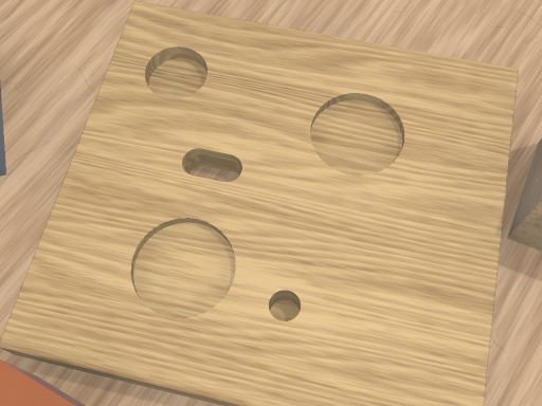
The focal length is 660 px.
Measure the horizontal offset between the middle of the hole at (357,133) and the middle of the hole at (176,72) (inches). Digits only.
3

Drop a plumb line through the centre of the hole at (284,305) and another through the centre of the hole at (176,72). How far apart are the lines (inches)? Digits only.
4

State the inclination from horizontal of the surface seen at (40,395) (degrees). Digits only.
0

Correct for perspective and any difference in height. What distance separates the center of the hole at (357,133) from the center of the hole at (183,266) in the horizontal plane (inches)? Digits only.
3

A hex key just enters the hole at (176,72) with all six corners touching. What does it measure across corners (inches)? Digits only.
1

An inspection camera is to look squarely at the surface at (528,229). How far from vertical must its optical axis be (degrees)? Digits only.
90

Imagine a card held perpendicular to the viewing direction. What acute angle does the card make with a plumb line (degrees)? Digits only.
67

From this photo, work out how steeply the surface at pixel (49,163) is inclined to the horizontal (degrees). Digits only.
0

